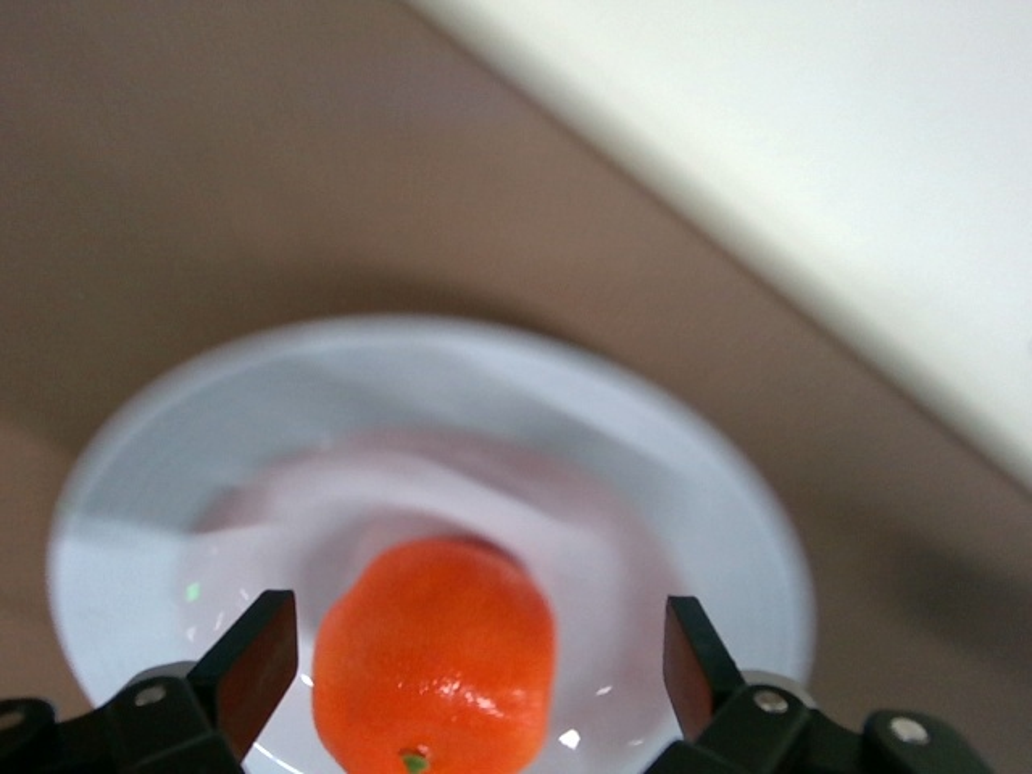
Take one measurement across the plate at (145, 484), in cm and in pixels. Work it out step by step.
Physical span ≈ 23.1 cm
Edge pixels: (50, 545), (798, 545)
Apparent span = 798 - 50 = 748 px
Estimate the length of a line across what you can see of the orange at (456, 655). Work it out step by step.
Physical span ≈ 6.7 cm
Edge pixels: (313, 655), (555, 655)
Apparent span = 555 - 313 = 242 px
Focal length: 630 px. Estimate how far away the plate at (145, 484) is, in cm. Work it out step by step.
Distance from the camera = focal length × physical span / apparent span = 630 × 23.1 / 748 = 19.5 cm
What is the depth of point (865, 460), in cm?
18.4
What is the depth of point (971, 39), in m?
0.14
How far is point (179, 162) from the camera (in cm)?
15.6
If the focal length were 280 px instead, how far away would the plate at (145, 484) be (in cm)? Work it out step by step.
Distance from the camera = focal length × physical span / apparent span = 280 × 23.1 / 748 = 8.6 cm
